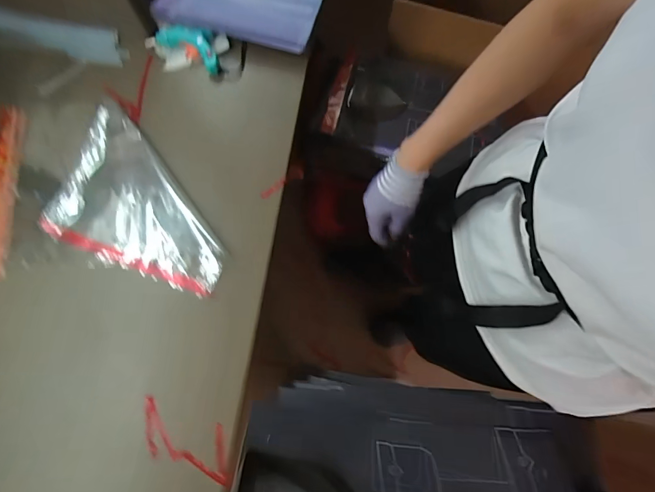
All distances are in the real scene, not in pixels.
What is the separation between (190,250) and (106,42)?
474 mm

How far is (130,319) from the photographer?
1.809 feet

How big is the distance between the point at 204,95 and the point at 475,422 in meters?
0.693

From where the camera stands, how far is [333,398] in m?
0.511

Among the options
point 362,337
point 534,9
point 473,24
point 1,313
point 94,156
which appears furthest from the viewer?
point 362,337

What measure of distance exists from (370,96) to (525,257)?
0.671m

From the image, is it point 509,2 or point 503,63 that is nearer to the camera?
point 503,63

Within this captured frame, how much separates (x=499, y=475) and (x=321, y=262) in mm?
806

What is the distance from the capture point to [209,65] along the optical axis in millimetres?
652

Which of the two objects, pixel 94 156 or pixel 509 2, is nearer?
pixel 94 156

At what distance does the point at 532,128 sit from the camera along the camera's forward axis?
0.410 metres

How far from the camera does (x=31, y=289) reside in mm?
558

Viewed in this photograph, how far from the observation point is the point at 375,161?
0.883 metres

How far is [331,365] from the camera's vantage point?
1247 mm

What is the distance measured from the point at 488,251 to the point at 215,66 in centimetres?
57.0

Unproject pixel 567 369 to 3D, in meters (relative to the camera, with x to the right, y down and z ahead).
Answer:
(0.239, 0.123, 0.357)

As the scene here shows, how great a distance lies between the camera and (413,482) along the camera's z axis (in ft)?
1.378

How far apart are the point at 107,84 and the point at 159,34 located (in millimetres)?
136

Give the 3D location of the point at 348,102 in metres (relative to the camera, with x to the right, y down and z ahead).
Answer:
(0.052, -0.352, 0.874)

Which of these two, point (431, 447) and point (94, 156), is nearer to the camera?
point (431, 447)

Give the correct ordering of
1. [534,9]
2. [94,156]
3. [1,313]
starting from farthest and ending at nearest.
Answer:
[94,156], [1,313], [534,9]

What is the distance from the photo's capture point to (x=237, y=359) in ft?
1.822

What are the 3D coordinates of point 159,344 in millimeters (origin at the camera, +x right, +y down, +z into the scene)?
(-254, 149, 544)
